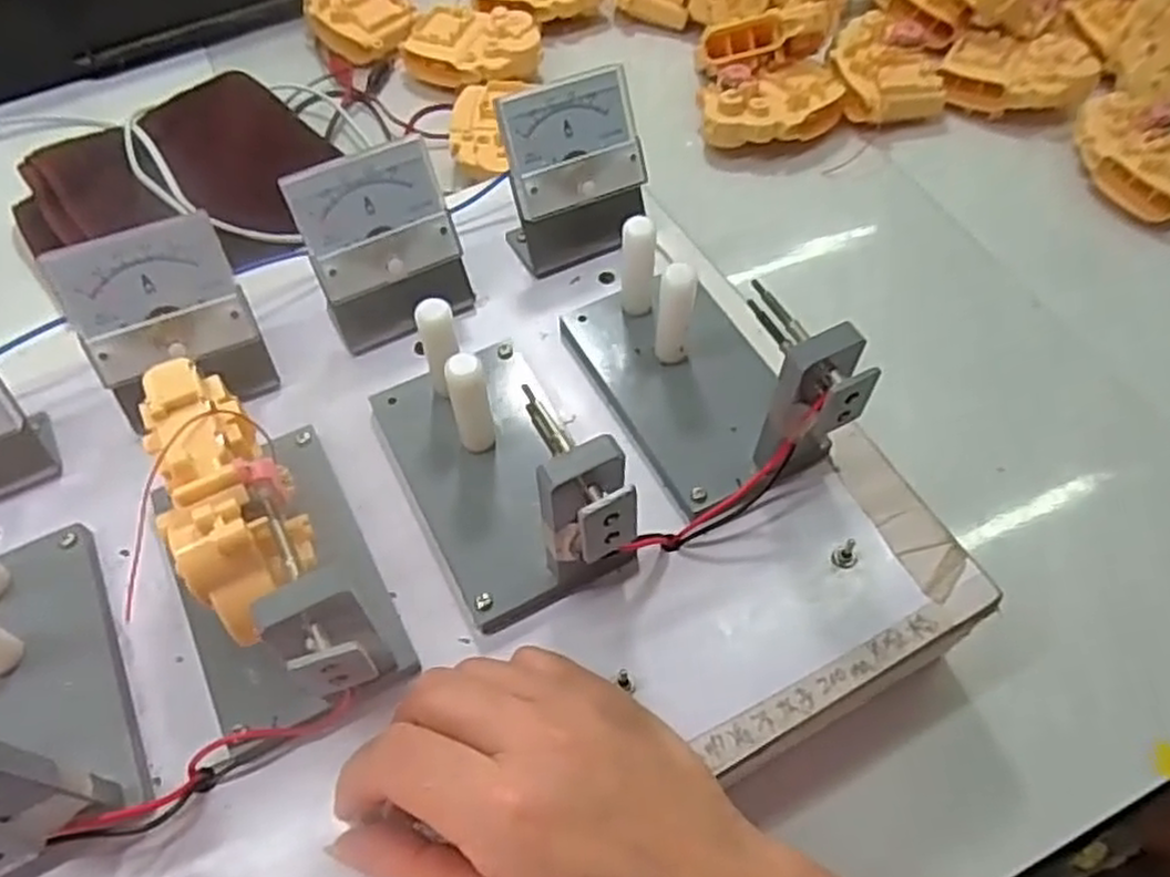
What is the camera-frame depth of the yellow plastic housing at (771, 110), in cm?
55.6
